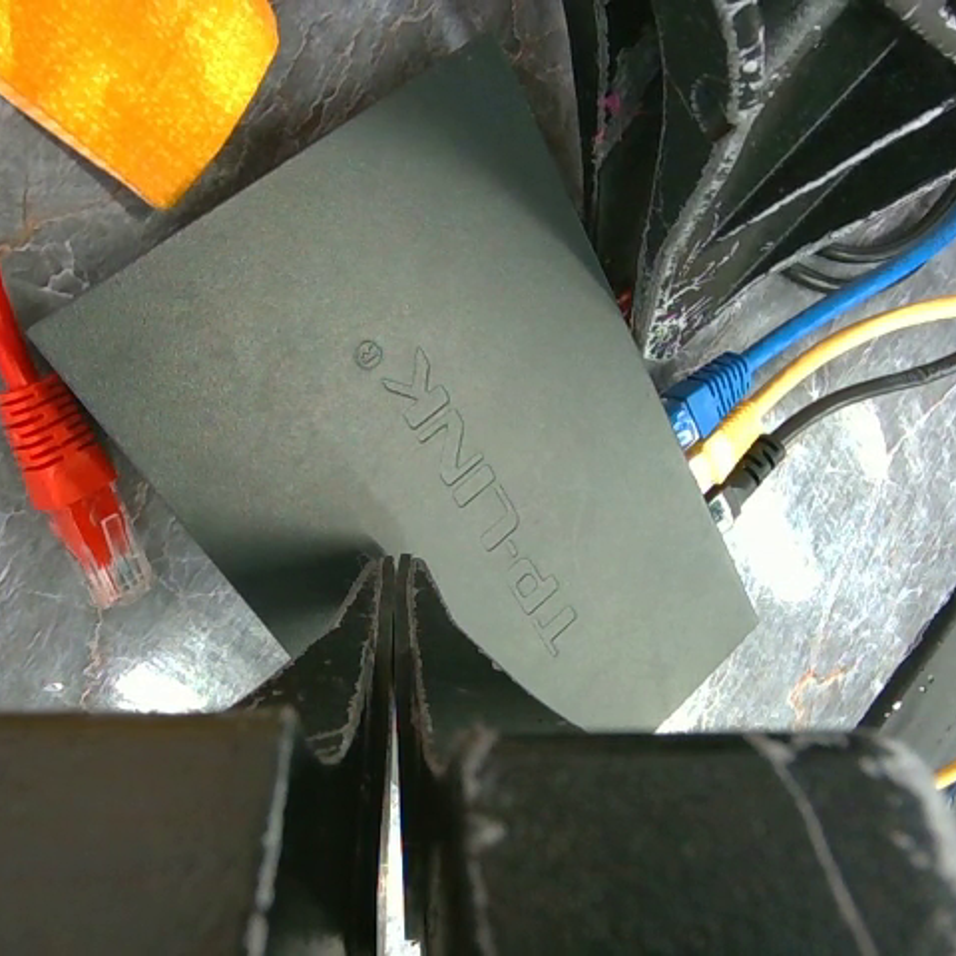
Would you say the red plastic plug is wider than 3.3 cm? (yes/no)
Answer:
no
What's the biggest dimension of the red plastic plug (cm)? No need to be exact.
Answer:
5 cm
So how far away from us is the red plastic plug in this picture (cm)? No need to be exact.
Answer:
14 cm
